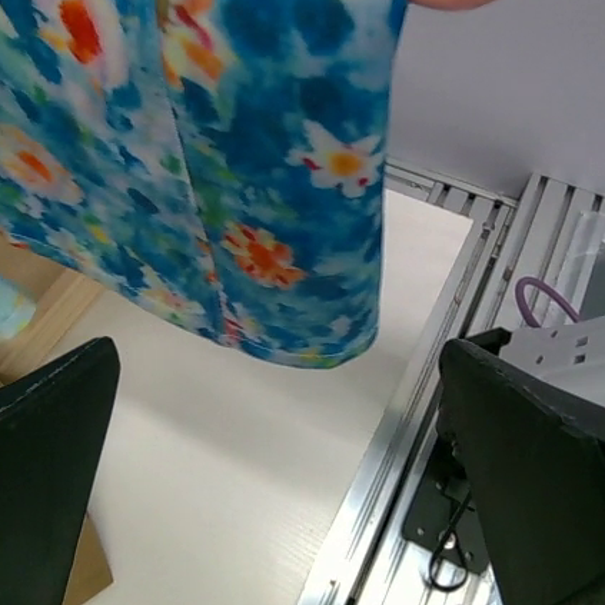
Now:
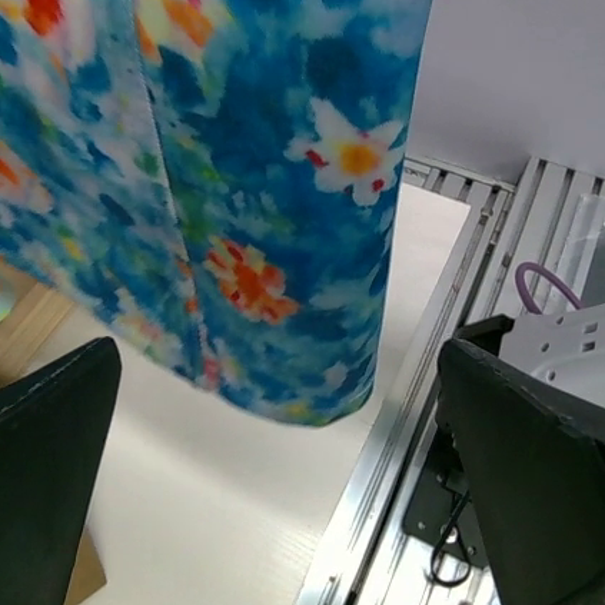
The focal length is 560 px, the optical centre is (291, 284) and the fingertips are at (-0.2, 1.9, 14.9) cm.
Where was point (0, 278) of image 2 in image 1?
[22, 288]
